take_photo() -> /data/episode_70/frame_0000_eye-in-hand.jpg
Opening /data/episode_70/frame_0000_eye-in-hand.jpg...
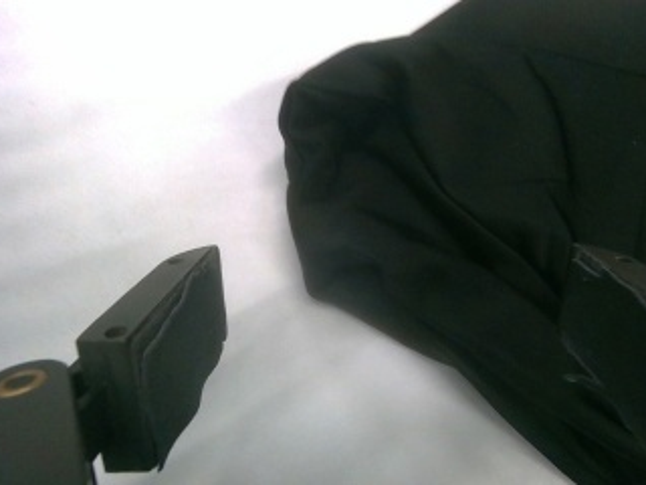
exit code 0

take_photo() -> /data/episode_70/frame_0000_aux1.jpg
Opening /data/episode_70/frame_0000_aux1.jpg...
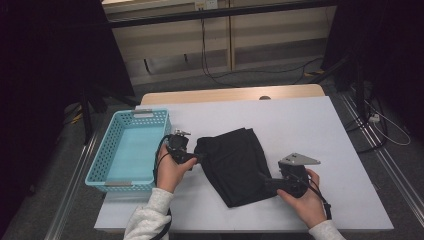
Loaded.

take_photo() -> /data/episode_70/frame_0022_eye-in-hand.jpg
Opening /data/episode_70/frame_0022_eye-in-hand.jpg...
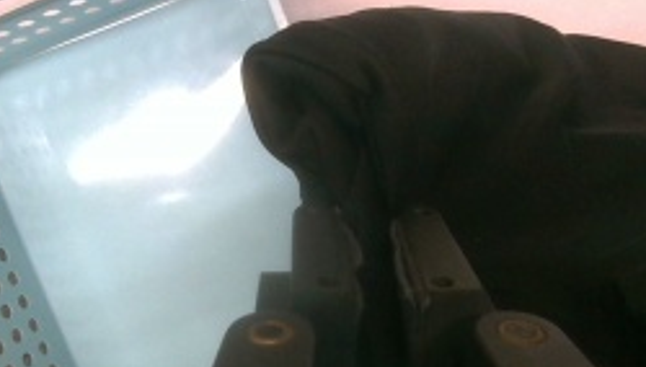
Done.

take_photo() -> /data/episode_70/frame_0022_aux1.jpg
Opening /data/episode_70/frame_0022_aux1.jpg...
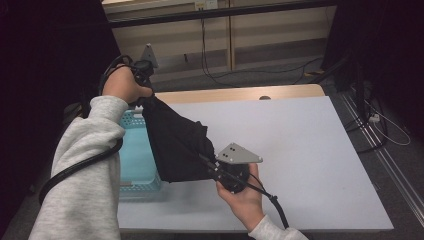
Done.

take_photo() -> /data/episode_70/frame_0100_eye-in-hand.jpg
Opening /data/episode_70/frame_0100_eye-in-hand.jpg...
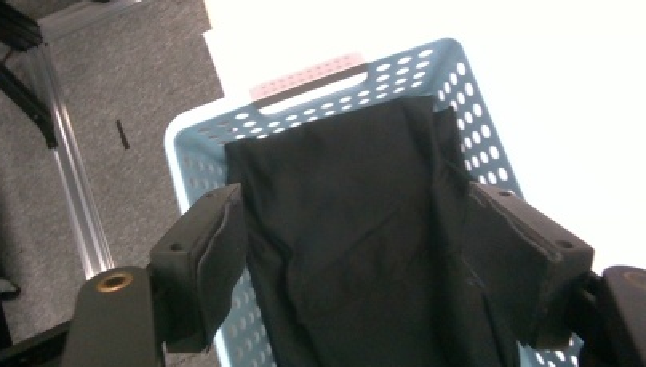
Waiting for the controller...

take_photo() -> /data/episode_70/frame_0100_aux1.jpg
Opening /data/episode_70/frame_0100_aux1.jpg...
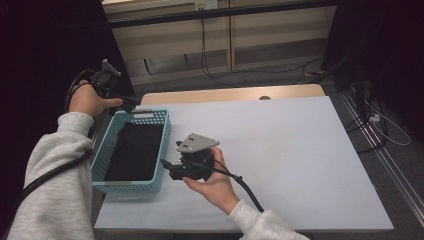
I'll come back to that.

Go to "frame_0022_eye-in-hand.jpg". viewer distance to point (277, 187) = 32.3 centimetres.
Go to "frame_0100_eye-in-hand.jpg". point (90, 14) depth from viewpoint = 104.5 centimetres.
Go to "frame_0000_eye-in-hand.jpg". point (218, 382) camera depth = 12.2 centimetres.
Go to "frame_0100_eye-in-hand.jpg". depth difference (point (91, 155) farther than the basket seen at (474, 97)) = 77.1 centimetres.
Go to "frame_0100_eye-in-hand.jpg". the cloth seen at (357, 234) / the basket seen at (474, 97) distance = 13.0 centimetres.
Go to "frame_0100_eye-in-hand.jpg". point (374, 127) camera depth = 28.6 centimetres.
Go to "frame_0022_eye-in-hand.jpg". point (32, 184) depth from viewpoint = 32.4 centimetres.
